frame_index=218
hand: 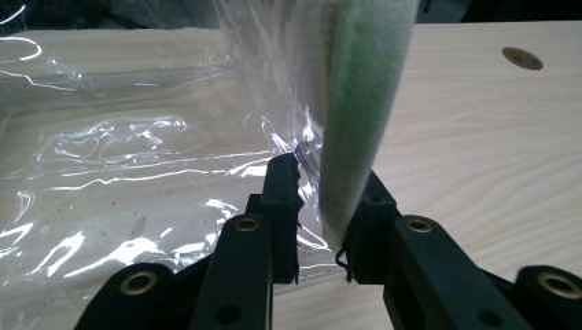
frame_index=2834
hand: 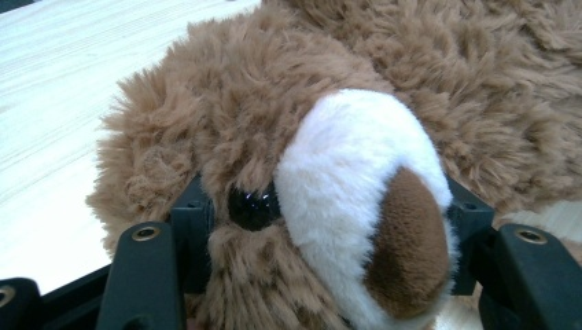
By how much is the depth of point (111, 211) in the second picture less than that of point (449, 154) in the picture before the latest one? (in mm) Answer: 151
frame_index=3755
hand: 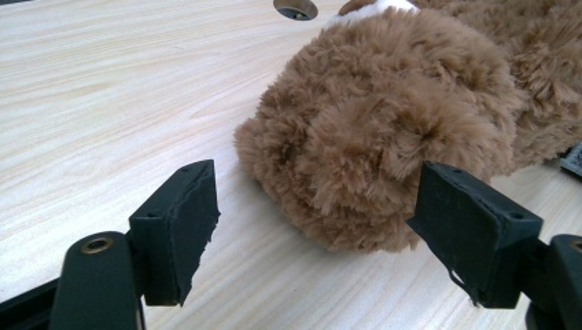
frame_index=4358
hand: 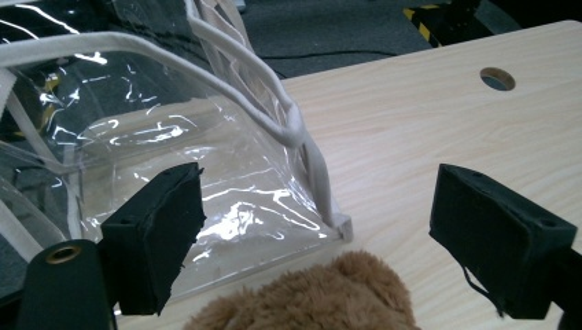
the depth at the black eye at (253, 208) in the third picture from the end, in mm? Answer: 84
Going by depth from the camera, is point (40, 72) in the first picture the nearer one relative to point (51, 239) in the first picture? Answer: no
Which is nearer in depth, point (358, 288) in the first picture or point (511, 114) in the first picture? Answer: point (358, 288) in the first picture
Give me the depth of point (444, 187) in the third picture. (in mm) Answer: 83
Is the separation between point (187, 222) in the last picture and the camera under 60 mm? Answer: no
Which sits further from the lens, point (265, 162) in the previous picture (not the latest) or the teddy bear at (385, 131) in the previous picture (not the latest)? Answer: point (265, 162) in the previous picture (not the latest)
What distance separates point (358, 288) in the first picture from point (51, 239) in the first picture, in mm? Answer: 176
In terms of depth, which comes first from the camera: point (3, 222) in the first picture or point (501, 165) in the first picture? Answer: point (3, 222) in the first picture
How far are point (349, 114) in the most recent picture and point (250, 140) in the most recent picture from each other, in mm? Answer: 131
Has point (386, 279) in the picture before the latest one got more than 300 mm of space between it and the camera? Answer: no
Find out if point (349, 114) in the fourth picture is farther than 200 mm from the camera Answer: yes
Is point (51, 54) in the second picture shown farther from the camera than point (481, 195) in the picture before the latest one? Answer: yes
